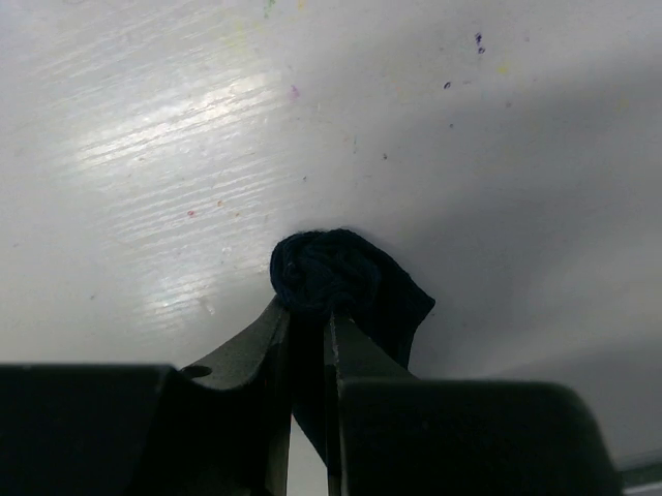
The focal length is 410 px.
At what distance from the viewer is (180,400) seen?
42 mm

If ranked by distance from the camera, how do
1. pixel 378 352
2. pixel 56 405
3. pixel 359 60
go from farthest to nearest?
pixel 359 60 > pixel 378 352 > pixel 56 405

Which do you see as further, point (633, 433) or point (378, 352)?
point (633, 433)

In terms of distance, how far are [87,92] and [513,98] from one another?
0.147 metres

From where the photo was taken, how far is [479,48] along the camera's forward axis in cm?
13.2

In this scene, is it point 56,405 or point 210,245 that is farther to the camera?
point 210,245

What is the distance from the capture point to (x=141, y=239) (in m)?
0.155

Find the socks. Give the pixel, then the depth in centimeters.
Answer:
[336, 271], 13.9 centimeters

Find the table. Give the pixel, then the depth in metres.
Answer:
(156, 156), 0.146 metres

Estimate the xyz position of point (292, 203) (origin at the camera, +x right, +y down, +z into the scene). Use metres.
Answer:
(-0.014, -0.017, 0.149)

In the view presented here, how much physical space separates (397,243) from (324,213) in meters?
0.030

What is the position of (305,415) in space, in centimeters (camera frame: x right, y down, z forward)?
(-0.8, 5.9, 14.4)

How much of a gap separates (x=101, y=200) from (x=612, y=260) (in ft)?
0.633

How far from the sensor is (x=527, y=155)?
0.140 metres

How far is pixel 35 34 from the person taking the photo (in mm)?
136

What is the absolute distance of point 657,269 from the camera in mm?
150

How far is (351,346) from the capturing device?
0.091 meters

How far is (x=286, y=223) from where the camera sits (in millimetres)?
151

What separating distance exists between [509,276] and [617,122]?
2.49 inches
